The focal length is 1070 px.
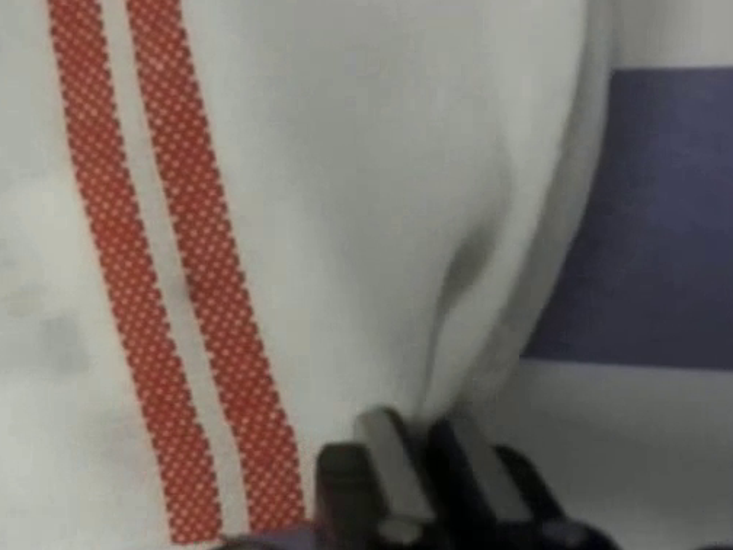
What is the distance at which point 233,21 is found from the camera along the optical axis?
0.17m

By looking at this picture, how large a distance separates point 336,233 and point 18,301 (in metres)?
0.06

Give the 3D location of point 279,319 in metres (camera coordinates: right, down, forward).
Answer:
(-0.014, 0.007, 0.175)

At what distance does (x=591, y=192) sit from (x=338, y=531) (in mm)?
68

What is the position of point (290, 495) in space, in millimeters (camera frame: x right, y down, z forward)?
(-13, 37, 177)

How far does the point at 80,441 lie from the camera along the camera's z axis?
0.19 metres

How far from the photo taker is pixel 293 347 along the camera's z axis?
0.17 meters

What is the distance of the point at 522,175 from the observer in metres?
0.17

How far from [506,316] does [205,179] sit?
0.05m

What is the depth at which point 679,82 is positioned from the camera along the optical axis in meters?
0.17

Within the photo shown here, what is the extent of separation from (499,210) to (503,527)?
0.05 m

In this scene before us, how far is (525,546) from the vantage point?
0.426 ft

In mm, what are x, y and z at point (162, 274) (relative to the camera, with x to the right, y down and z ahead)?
(-35, 0, 180)

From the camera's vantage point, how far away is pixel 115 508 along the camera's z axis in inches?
7.32

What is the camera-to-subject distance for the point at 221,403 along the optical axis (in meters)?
0.18

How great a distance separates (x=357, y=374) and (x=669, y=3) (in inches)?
2.81

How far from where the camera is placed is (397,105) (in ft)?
0.56

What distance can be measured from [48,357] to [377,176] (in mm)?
67
